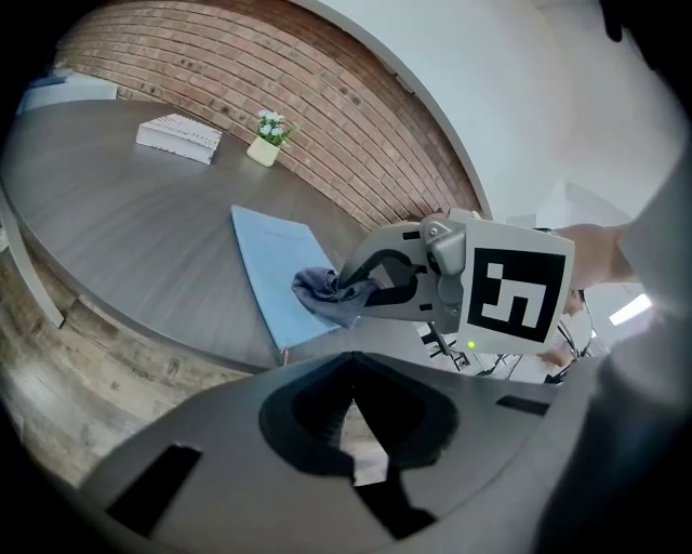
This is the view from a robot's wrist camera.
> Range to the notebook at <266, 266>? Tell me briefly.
Roughly 17.7 cm.
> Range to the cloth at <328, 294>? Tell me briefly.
Roughly 16.8 cm.
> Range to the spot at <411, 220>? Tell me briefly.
Roughly 84.2 cm.
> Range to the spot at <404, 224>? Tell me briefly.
Roughly 13.3 cm.
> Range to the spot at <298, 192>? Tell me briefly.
Roughly 51.5 cm.
